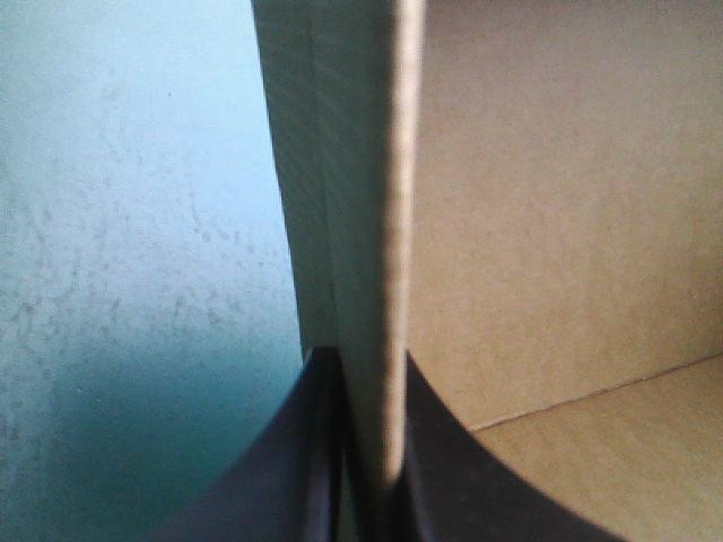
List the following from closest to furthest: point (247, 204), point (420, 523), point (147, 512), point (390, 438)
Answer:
point (420, 523)
point (390, 438)
point (147, 512)
point (247, 204)

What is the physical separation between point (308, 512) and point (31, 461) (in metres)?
0.24

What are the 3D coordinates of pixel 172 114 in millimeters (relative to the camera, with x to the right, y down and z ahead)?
(-113, -79, 343)

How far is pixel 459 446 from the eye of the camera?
0.08m

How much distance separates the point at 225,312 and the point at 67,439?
9.7cm

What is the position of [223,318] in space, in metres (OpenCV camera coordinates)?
(-0.076, 0.043, 0.316)

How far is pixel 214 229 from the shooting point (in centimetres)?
33.1

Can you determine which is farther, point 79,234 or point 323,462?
point 79,234

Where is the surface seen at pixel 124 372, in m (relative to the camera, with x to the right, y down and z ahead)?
(-0.116, 0.064, 0.280)

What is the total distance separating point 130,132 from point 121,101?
2.1 cm

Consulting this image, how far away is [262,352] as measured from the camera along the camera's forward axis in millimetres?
321

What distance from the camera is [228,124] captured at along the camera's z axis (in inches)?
14.24

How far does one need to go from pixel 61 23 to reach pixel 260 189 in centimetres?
14.6

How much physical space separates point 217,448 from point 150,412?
0.04 meters

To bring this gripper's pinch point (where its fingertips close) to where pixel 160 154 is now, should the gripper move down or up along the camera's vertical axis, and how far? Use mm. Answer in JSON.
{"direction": "up", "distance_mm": 84}

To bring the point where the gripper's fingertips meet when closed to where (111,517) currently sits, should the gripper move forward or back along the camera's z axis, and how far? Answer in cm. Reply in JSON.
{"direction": "forward", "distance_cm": 13.7}

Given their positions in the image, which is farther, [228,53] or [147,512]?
[228,53]

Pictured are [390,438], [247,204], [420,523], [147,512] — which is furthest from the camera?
[247,204]

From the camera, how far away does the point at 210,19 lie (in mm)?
383

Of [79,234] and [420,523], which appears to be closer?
[420,523]

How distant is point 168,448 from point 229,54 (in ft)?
0.83

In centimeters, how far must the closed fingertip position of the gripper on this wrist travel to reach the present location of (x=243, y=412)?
20.4

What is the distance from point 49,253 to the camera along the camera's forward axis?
11.01 inches

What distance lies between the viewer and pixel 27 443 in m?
0.25

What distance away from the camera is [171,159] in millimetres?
332

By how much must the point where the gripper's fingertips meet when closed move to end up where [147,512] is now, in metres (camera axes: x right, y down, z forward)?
(-0.100, 0.095, 0.145)

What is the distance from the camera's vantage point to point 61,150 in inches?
11.82
